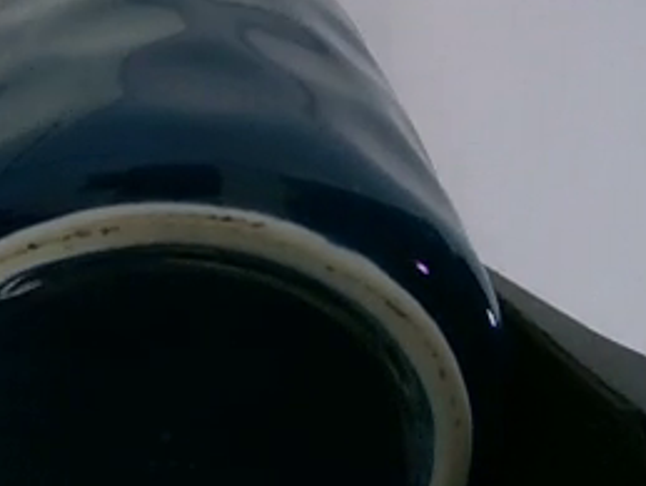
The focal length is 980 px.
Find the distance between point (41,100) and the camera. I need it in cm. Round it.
I'd say 10 centimetres.

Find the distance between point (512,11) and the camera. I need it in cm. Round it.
I'd say 81 centimetres.

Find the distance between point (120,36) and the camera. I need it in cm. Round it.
I'd say 12 centimetres.

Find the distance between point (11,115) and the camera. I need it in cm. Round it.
I'd say 10 centimetres.

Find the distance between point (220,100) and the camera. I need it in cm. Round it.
I'd say 11 centimetres.

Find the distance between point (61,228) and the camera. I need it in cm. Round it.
I'd say 10 centimetres.

